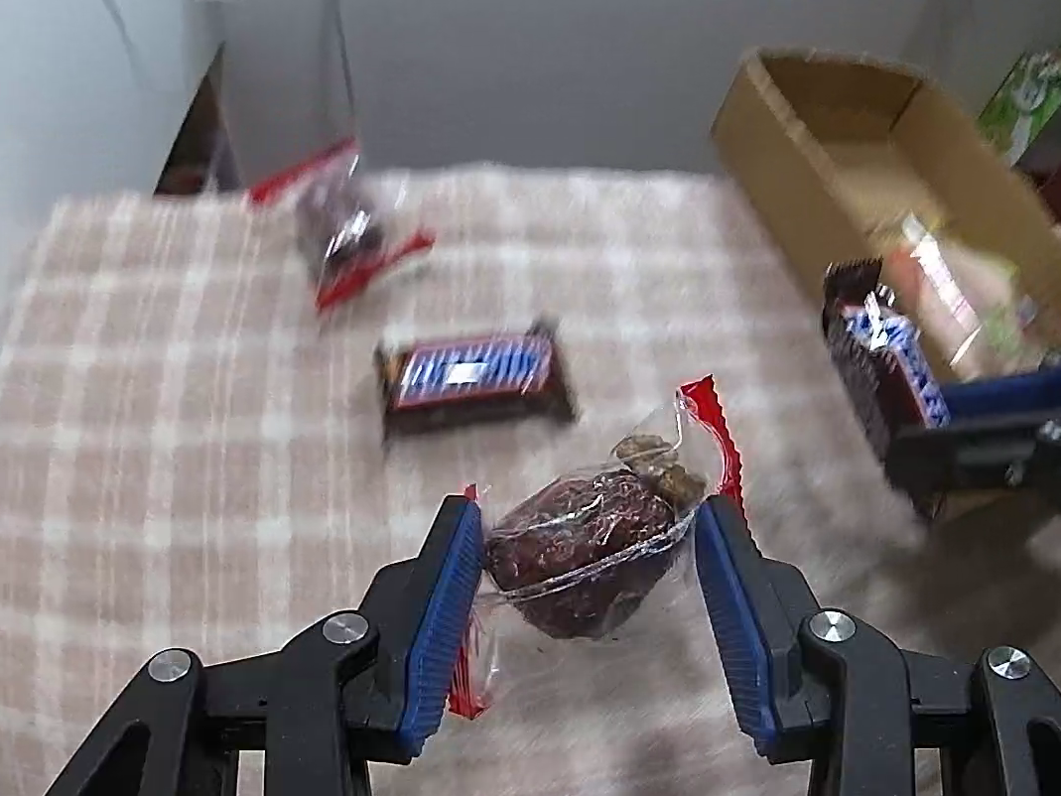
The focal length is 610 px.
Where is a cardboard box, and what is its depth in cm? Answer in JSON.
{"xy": [835, 149], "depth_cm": 36.0}
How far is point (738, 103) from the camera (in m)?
0.29
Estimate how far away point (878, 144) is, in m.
0.38
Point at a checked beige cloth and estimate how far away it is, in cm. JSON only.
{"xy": [184, 471], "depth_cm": 18.7}
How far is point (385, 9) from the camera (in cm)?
55.5
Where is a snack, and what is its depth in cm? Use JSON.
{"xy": [487, 377], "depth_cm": 21.4}
